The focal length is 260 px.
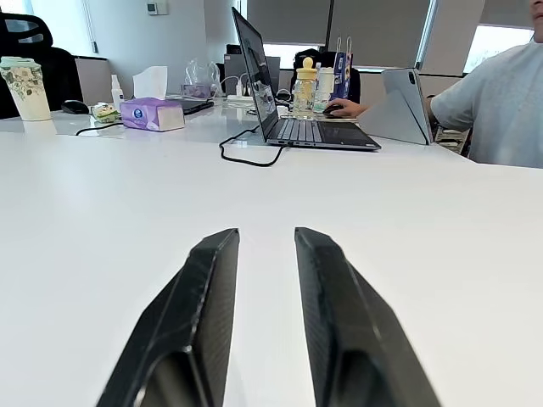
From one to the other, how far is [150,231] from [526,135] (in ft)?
2.89

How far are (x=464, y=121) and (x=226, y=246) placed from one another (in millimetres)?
928

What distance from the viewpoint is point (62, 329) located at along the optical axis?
15.5 centimetres

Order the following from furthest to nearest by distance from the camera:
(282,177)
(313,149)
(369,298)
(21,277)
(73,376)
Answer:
(313,149), (282,177), (21,277), (73,376), (369,298)

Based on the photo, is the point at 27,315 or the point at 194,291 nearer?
the point at 194,291

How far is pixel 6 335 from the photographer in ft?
0.49

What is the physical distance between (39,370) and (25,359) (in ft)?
0.04

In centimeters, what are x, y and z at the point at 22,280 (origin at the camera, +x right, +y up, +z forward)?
(-18.2, -4.5, 18.7)

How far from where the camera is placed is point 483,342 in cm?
16.1

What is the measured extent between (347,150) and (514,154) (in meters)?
0.48

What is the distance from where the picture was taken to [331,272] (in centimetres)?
6.7

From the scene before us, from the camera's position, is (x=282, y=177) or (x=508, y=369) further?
(x=282, y=177)

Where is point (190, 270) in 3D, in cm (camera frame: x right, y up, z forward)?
(-2.1, -1.4, 6.8)

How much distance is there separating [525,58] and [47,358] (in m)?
0.99

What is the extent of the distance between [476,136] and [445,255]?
0.70 metres

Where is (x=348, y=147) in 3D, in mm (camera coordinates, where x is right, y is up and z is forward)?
(170, 156, 562)

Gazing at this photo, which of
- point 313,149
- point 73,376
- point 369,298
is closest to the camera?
point 369,298

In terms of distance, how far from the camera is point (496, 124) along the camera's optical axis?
2.212 feet

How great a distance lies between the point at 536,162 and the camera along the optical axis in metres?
0.64

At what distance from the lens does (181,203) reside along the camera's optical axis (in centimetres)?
30.5

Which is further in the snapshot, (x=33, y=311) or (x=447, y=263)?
(x=447, y=263)

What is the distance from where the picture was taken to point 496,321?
17.4cm

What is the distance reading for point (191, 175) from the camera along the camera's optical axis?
384 mm
